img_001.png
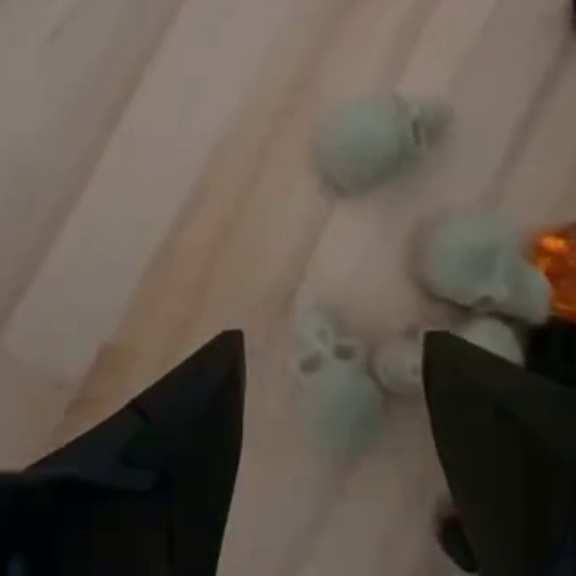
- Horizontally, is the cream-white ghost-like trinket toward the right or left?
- right
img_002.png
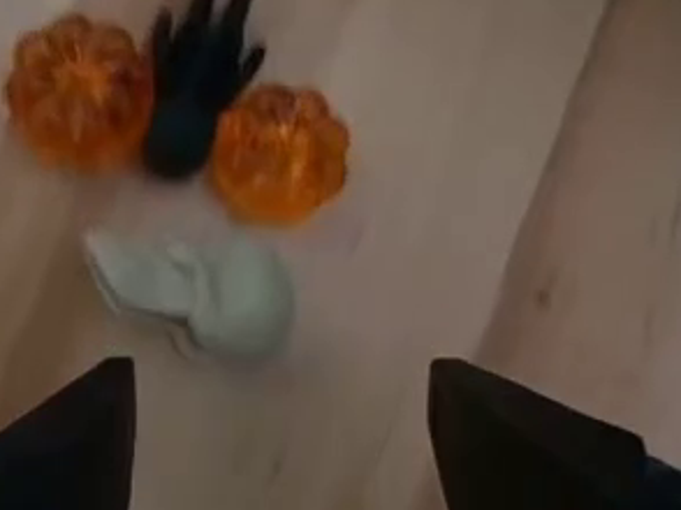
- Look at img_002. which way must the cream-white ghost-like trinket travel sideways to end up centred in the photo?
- right
